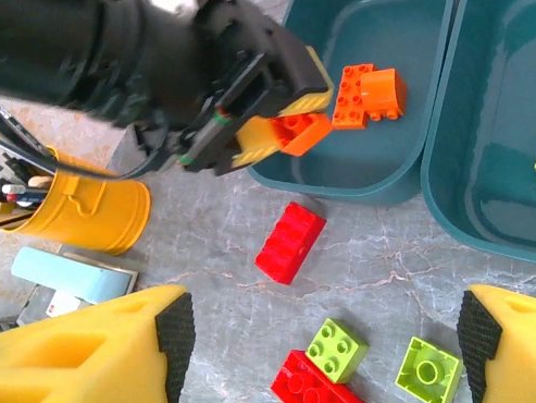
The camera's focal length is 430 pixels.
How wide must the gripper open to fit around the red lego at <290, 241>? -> 3.6 cm
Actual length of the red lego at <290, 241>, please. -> 6.3 cm
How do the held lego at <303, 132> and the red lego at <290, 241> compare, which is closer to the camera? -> The held lego
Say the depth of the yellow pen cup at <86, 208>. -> 42.8 cm
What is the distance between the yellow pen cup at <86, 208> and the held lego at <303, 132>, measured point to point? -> 28.4 cm
